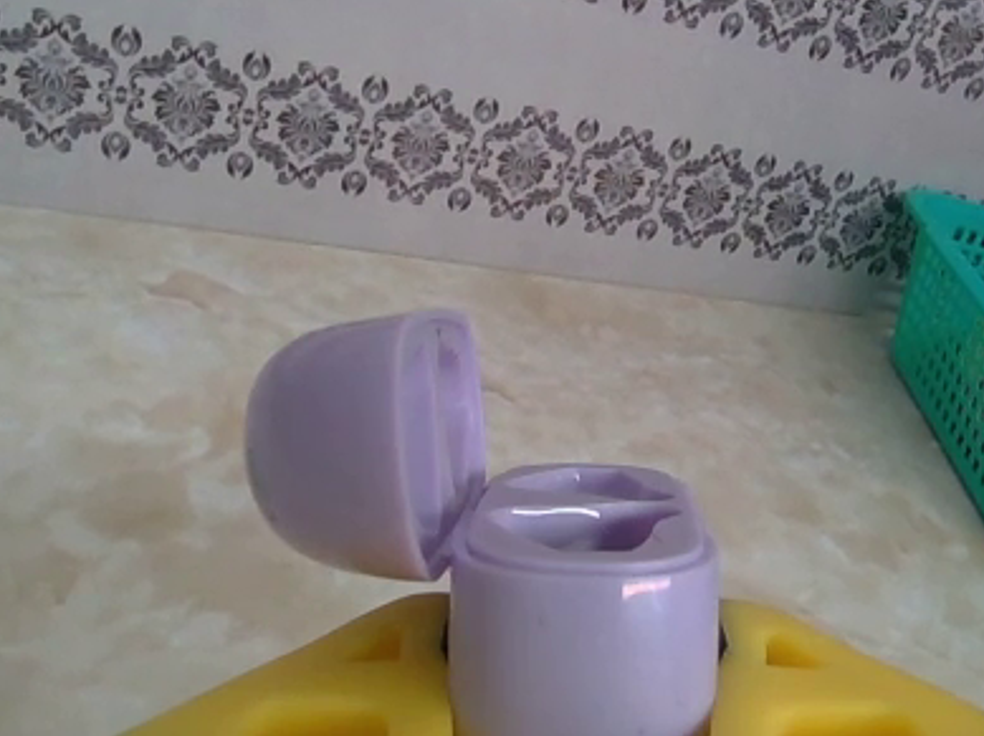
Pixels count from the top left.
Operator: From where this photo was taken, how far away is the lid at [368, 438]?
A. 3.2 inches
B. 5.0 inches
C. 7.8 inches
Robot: A. 3.2 inches
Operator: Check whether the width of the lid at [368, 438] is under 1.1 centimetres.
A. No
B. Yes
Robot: A. No
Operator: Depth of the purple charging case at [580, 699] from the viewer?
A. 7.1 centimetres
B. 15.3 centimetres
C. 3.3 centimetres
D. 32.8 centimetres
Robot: A. 7.1 centimetres
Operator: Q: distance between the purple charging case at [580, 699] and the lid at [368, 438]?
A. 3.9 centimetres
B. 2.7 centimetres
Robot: B. 2.7 centimetres
